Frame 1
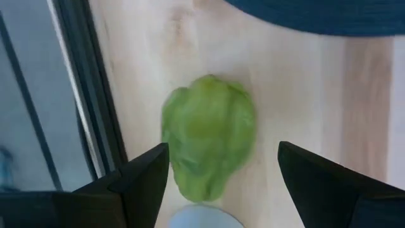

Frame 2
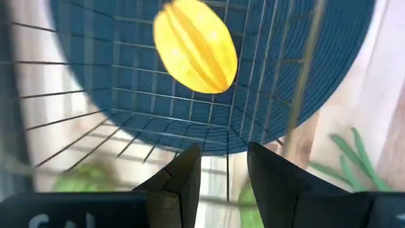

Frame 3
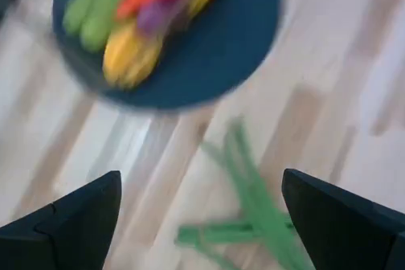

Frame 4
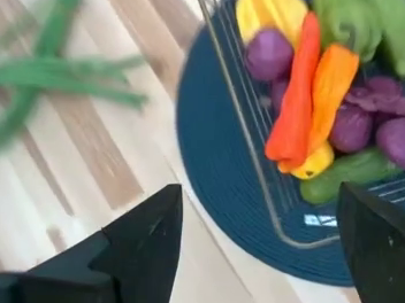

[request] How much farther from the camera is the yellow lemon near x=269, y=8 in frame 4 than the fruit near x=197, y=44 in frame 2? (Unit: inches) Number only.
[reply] 7.2
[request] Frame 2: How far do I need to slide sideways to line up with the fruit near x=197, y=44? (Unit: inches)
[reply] 0.7 left
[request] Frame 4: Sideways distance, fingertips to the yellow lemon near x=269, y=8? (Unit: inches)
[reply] 1.3 right
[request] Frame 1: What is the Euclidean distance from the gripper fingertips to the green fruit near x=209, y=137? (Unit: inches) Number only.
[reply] 0.7
